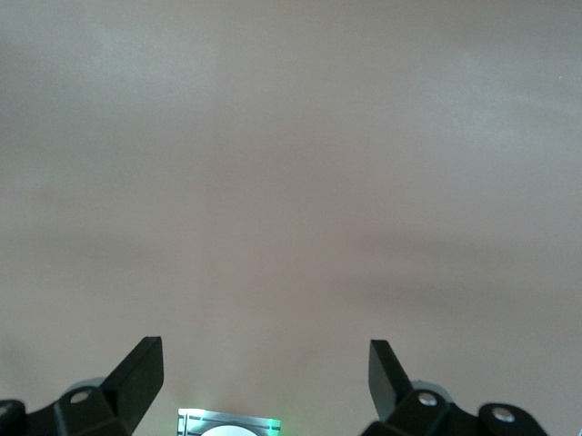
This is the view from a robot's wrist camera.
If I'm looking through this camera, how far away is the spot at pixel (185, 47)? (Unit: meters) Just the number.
0.516
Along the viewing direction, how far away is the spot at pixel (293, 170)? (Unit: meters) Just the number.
0.557
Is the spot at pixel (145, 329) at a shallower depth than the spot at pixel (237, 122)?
No
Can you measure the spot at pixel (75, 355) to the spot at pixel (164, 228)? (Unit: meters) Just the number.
0.304
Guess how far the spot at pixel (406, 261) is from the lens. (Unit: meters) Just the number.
0.591
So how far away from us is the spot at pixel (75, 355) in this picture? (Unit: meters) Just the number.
0.636
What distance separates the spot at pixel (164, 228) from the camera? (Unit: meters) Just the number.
0.579
